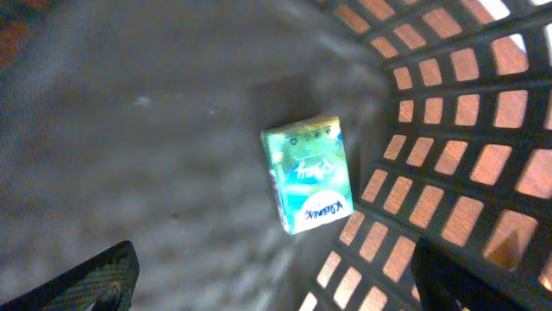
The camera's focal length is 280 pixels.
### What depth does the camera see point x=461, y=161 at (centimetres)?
16.7 cm

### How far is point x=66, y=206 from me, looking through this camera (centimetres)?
17.7 cm

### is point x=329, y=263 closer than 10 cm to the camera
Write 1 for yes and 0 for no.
0

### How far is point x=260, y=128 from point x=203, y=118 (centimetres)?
4.0 cm

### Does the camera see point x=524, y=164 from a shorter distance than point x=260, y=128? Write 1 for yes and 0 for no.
1

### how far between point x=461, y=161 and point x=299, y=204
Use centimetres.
10.3 cm

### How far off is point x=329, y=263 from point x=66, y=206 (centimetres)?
18.5 cm

